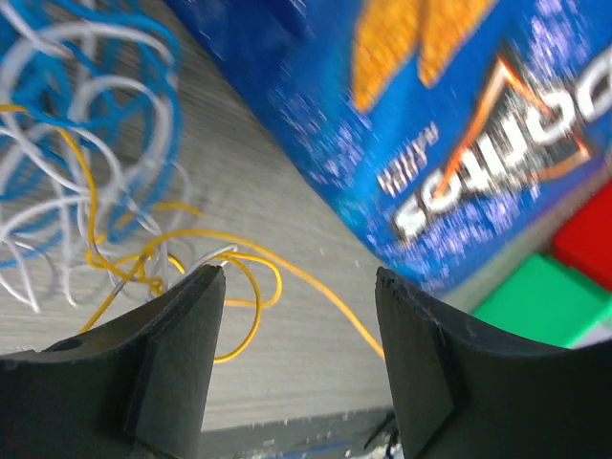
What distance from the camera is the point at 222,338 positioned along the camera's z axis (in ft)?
0.732

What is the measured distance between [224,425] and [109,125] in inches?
9.48

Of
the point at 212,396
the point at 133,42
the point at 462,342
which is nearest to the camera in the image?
the point at 462,342

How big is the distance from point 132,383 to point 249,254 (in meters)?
0.123

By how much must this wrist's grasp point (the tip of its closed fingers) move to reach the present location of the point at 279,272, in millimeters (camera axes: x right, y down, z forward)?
(-12, 4, 62)

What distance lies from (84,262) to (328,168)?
4.21 inches

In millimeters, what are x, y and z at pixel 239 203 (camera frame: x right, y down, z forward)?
(-31, -13, 172)

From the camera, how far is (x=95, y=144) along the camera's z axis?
12.7 centimetres

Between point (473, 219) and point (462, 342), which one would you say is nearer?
point (462, 342)

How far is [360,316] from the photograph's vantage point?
0.928ft

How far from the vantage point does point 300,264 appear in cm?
21.6

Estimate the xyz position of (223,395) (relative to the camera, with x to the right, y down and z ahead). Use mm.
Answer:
(-58, 114, 259)

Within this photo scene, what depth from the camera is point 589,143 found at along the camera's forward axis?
0.204 meters

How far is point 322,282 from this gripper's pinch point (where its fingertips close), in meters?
0.089

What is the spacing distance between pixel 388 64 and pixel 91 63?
0.099m

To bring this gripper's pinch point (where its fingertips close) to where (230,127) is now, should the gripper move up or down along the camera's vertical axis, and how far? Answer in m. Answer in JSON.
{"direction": "up", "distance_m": 0.059}

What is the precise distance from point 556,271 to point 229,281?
31.0cm

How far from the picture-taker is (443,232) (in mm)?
217

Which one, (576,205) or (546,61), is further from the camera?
(576,205)

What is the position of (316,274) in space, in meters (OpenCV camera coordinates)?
(0.006, 0.026, 0.228)

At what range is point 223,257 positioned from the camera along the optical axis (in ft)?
0.610

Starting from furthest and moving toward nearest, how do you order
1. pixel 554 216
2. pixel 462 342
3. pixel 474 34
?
pixel 554 216 > pixel 474 34 > pixel 462 342

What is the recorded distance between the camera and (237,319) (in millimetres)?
219

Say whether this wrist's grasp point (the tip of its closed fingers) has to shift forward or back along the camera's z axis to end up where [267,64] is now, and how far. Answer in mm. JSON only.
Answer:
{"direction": "back", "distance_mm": 38}

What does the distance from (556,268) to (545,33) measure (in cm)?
25.8

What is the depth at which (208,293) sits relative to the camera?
0.417ft

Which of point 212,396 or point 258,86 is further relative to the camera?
point 212,396
